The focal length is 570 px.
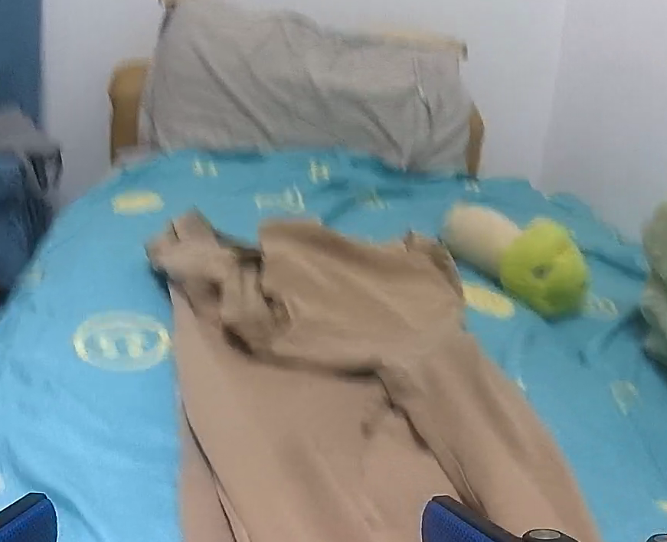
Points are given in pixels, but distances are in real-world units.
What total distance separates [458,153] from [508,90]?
0.334 metres

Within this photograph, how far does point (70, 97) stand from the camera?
1197 mm

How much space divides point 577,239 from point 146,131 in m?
0.823

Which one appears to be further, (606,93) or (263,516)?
(606,93)

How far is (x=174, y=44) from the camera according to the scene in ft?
3.446

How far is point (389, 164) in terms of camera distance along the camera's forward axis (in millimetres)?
1140

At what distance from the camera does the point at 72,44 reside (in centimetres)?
115.7

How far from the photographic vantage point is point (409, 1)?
4.142 ft

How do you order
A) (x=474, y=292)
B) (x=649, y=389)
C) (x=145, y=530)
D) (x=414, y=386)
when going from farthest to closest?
(x=474, y=292)
(x=649, y=389)
(x=414, y=386)
(x=145, y=530)

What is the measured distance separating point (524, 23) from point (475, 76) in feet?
0.698

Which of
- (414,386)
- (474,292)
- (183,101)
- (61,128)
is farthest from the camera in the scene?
(61,128)

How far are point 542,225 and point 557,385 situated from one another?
241 millimetres

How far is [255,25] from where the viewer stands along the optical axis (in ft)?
3.566

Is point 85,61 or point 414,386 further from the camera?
point 85,61

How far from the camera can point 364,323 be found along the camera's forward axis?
1.392ft

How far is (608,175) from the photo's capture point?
1.249 metres

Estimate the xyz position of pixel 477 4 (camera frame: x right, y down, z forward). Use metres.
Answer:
(0.374, -0.667, 1.293)

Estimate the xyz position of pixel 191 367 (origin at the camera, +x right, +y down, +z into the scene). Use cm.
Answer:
(-9.2, 6.2, 36.5)

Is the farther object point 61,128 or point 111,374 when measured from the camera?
point 61,128

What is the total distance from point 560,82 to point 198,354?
4.474 feet

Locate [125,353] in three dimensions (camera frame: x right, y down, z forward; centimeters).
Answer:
(-15.1, 5.8, 39.8)

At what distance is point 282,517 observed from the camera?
0.250 meters

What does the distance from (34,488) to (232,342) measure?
177 mm
